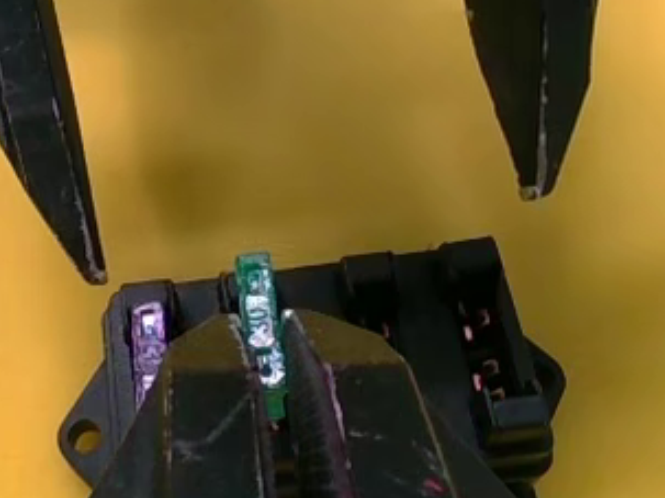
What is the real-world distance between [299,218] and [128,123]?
0.04 m

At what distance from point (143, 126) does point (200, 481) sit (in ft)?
0.38

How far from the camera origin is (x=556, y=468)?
14.7 centimetres

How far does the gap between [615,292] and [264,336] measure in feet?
0.25

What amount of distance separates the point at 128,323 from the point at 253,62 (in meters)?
0.07

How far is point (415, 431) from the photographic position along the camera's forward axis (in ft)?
0.24

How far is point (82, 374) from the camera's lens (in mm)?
145

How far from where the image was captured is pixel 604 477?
0.15 meters

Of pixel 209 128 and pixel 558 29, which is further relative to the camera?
pixel 209 128

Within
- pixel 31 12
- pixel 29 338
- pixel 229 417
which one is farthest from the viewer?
pixel 29 338

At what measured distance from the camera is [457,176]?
0.17 m

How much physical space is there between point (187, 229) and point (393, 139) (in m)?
0.04

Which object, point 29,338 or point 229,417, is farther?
point 29,338

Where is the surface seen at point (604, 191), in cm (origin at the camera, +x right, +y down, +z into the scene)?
(5.0, -1.1, 17.1)

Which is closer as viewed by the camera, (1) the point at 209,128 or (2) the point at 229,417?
(2) the point at 229,417

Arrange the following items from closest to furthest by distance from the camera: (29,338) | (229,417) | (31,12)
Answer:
(229,417)
(31,12)
(29,338)

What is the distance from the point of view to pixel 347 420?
74mm

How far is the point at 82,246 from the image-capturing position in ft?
0.43

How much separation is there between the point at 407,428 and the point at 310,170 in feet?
0.33

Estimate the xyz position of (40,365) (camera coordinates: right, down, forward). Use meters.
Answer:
(-0.051, 0.020, 0.145)

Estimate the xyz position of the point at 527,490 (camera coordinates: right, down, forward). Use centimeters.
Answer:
(2.9, 3.6, 13.5)

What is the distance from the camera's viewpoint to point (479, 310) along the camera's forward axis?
14.0 centimetres

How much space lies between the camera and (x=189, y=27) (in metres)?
0.18
